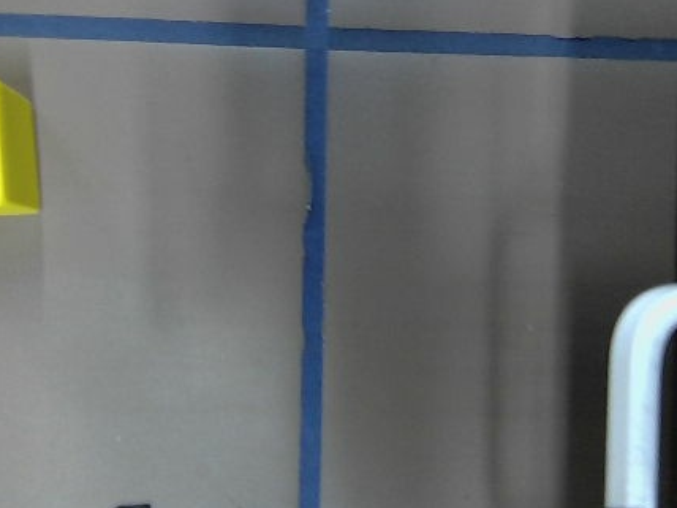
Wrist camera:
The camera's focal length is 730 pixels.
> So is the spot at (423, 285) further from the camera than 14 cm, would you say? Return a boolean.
True
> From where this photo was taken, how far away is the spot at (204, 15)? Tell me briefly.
The camera depth at the spot at (204, 15) is 32.9 cm.
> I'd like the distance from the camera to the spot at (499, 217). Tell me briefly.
The camera depth at the spot at (499, 217) is 34.2 cm.
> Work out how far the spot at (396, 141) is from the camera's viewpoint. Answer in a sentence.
The photo places the spot at (396, 141) at a depth of 33.7 cm.
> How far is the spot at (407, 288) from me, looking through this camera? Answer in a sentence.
Looking through the camera, the spot at (407, 288) is about 33.7 cm away.
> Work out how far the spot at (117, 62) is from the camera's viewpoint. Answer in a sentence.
The distance from the camera to the spot at (117, 62) comes out to 32.5 cm.
